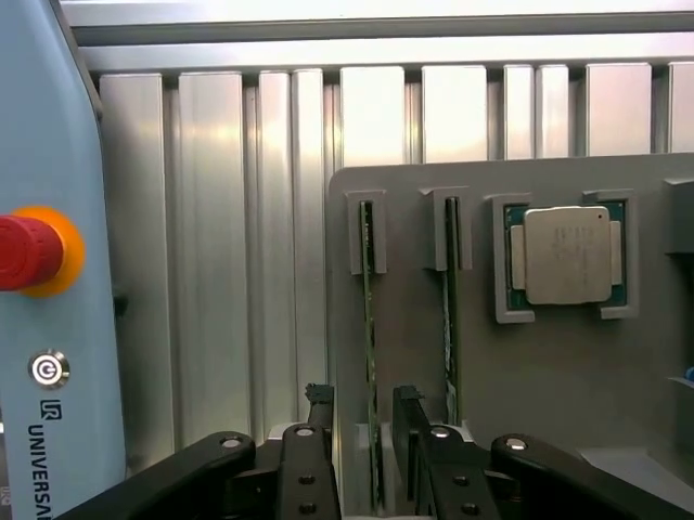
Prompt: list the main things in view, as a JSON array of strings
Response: ["processor", "RAM stick", "RAM stick", "grey holder plate", "red emergency stop button", "power button", "blue control panel", "ridged metal surface", "black gripper fingers"]

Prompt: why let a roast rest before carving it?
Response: Resting lets the juices settle back into the meat so less runs out when it's cut.

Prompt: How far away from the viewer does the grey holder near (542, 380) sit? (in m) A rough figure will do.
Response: 0.20m

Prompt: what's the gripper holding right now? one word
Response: Nothing

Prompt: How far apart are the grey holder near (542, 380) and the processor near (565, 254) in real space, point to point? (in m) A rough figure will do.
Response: 0.06m

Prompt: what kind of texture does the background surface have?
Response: It has straight parallel ridges and grooves running up and down.

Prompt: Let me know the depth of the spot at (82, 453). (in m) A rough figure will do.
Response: 0.18m

